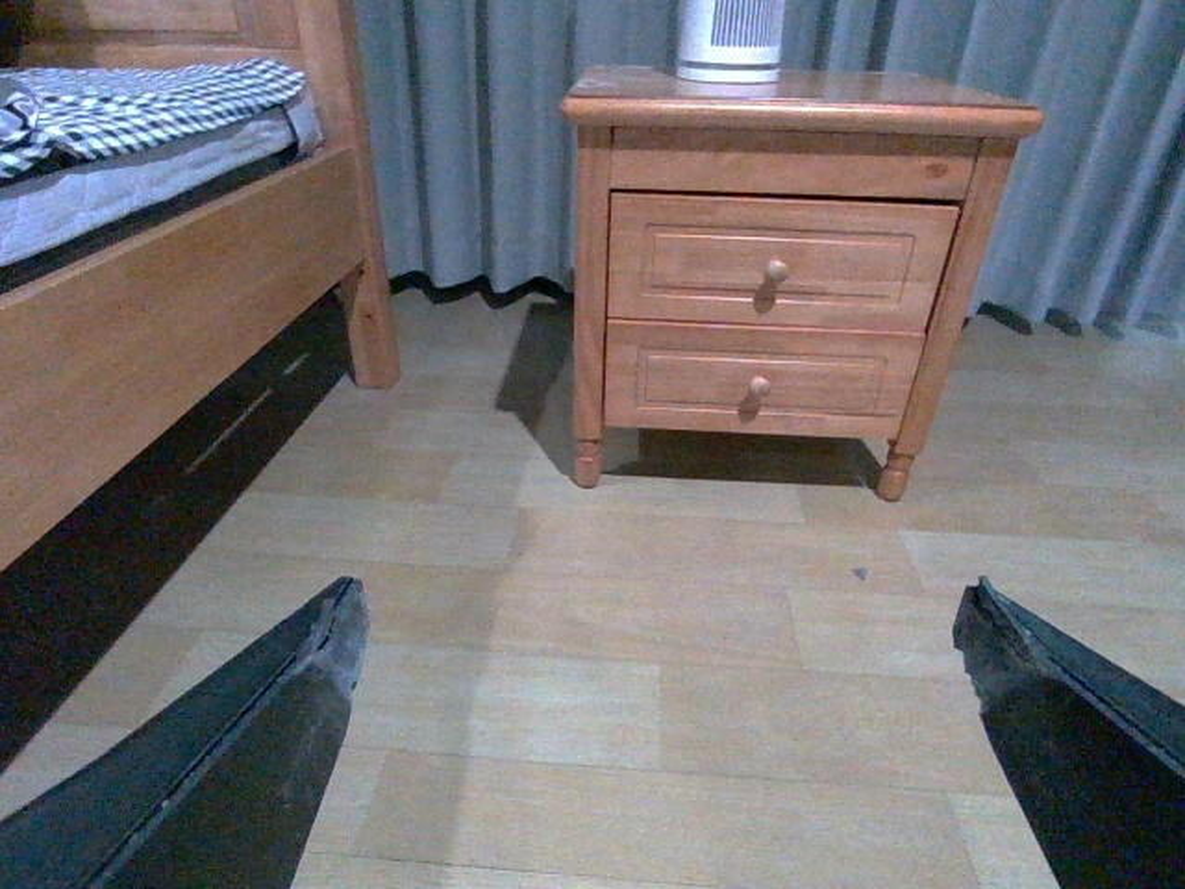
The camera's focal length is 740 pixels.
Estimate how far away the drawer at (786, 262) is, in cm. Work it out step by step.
Physical span ≈ 36.8 cm
Endpoints: (609, 253), (943, 270)
Apparent span = √((943 − 609)² + (270 − 253)²) = 334 px
Distance from the camera = focal length × physical span ÷ apparent span = 740 × 36.8 ÷ 334 = 81.5 cm
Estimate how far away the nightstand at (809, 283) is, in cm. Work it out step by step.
Physical span ≈ 43.7 cm
Endpoints: (576, 273), (972, 290)
Apparent span = √((972 − 576)² + (290 − 273)²) = 396 px
Distance from the camera = focal length × physical span ÷ apparent span = 740 × 43.7 ÷ 396 = 81.7 cm
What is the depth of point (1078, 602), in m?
0.81
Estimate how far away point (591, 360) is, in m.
0.88
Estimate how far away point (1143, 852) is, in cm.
7.2
